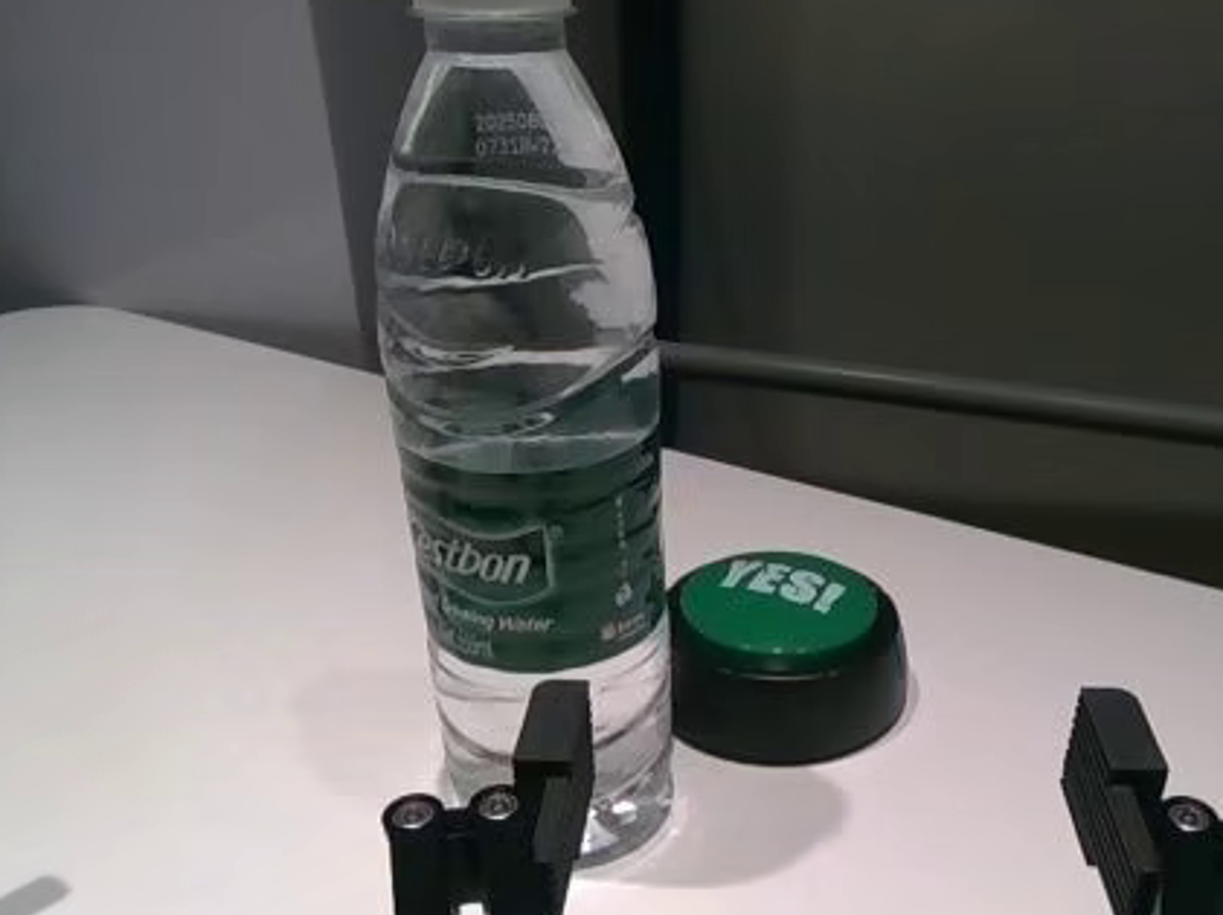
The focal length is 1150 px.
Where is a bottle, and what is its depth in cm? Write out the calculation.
Location: (512, 265)
Edge pixels: (387, 388), (657, 377)
Size in the image = sqrt((657 - 387)**2 + (388 - 377)**2) = 270 px
True size ~ 5.6 cm
Distance = focal length * true size / size in the image = 1150 * 5.6 / 270 = 23.9 cm
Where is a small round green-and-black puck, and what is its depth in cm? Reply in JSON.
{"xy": [785, 637], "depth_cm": 35.0}
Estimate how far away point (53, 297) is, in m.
0.809
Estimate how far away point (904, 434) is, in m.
1.018
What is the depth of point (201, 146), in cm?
68.9
